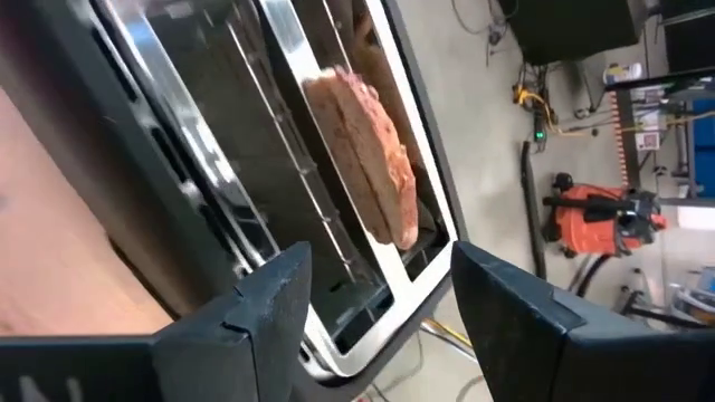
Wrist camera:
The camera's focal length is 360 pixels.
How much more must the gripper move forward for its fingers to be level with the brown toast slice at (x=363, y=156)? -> Approximately 4.2 centimetres.
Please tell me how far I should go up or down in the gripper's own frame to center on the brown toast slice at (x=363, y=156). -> 2.2 centimetres up.
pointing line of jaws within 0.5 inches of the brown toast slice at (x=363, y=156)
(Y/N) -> N.
